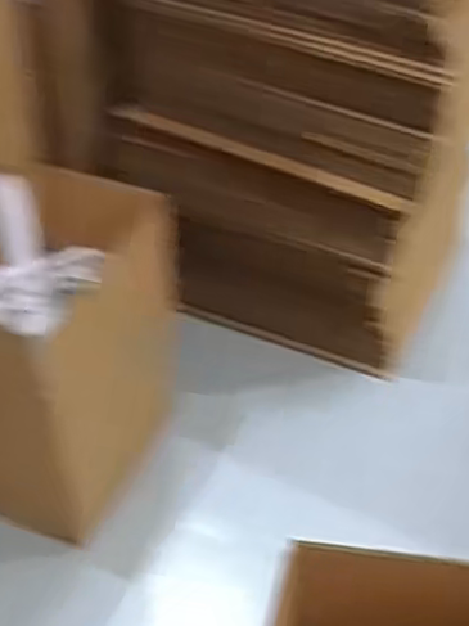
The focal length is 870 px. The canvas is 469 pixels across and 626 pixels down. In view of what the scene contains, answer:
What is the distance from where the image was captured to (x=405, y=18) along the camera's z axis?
3.299 ft

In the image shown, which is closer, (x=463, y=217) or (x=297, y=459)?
(x=297, y=459)

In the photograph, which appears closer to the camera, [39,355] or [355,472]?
[39,355]

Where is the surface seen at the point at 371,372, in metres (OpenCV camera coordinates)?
(0.216, 0.093, 1.346)

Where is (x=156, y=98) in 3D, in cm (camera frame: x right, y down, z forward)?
(-11.3, -31.3, 129.0)

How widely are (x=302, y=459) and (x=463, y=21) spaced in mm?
704

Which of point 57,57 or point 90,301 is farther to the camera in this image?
point 57,57

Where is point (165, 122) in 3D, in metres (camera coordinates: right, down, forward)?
(-0.103, -0.285, 1.326)

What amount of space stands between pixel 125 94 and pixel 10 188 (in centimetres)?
30.3

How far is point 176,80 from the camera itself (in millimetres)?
1246

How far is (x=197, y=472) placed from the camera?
48.20 inches

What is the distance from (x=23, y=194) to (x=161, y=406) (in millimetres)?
331

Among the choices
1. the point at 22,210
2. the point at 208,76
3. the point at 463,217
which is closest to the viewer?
the point at 22,210

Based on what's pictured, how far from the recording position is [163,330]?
3.693ft

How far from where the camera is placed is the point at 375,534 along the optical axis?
48.67 inches

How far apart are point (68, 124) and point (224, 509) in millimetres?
634

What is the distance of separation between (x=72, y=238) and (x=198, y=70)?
292 millimetres

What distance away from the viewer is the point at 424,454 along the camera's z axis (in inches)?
51.14

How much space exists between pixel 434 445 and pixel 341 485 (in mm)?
161

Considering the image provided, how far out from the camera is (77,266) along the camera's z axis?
113.4 centimetres

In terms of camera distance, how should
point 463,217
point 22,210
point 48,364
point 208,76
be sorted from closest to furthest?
point 48,364
point 22,210
point 208,76
point 463,217

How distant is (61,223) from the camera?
123.1 cm

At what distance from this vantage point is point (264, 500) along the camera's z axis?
4.087ft
